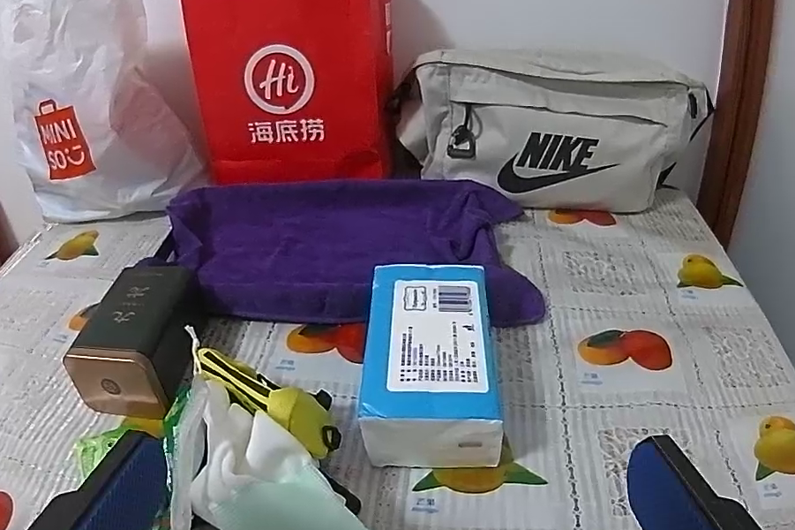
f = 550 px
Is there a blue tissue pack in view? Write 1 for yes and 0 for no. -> 1
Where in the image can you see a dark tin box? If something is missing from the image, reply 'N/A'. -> <131, 338>
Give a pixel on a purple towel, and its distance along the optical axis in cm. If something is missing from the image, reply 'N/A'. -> <339, 246>, 57cm
